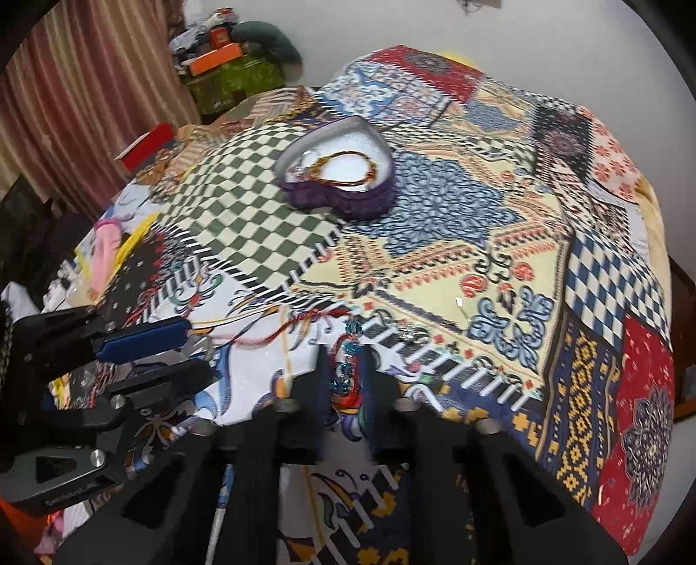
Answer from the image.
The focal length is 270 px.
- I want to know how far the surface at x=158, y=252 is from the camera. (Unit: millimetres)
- The surface at x=158, y=252 lies at roughly 200 millimetres from the camera.
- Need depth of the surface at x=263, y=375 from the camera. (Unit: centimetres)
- In camera coordinates, the surface at x=263, y=375 has a depth of 12.0 centimetres.
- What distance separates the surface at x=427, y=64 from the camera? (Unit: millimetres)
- Measured from the camera, the surface at x=427, y=64 is 424 millimetres away.
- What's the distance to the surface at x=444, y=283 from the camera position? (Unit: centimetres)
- The range from the camera to the surface at x=444, y=283 is 13.4 centimetres.
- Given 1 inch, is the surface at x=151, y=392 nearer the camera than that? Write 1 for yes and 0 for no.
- 0
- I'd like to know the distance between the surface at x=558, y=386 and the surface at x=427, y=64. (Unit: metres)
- The segment joining the surface at x=558, y=386 and the surface at x=427, y=64 has a length of 0.648 metres.
